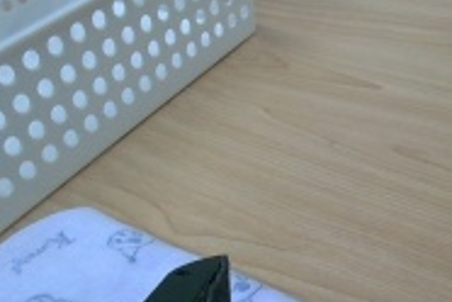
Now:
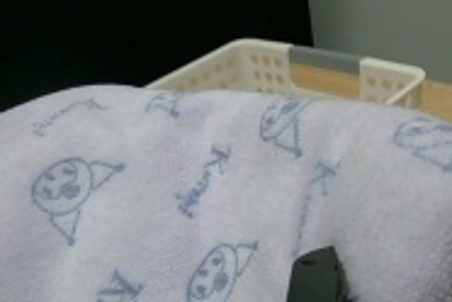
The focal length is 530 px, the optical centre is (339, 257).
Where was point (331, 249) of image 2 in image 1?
moved
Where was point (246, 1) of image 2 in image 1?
out of view
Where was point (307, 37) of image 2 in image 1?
out of view
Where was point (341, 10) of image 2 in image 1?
out of view
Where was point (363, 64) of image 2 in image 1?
out of view
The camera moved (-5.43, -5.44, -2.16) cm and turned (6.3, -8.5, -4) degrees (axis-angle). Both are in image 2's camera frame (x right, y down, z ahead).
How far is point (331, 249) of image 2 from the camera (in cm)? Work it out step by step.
Same point in image 1: it moved, so can't triangulate
Depth: about 10.6 cm
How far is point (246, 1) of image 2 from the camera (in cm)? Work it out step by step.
Same point in image 1: out of view, so can't triangulate
Depth: about 128.6 cm
